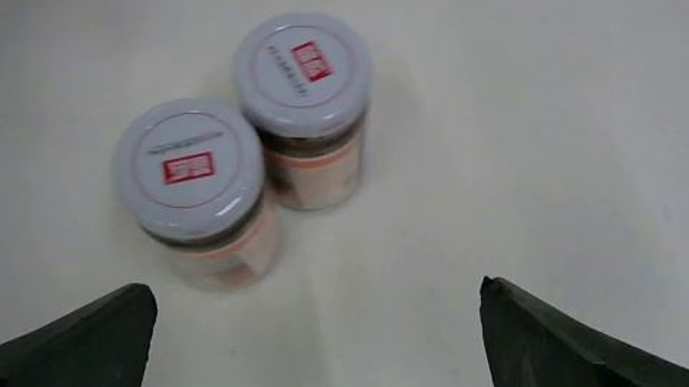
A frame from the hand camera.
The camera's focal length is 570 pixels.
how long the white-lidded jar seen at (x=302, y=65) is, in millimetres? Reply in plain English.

Estimated 102 millimetres.

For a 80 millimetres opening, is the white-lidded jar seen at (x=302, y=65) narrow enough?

yes

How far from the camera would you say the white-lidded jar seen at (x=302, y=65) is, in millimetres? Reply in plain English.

About 252 millimetres from the camera.

